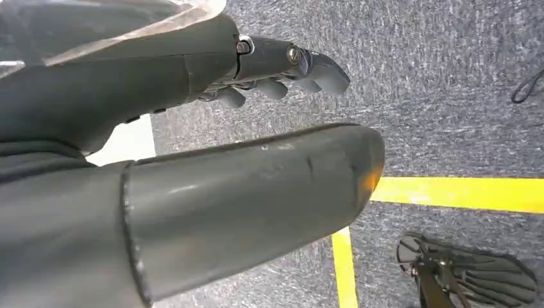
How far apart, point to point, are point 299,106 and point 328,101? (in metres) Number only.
0.090
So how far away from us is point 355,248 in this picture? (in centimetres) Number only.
66.1
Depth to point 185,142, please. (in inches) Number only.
45.3
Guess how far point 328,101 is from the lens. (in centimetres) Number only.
65.2
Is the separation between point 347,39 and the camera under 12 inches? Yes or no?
no
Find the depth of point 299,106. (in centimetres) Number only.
71.6
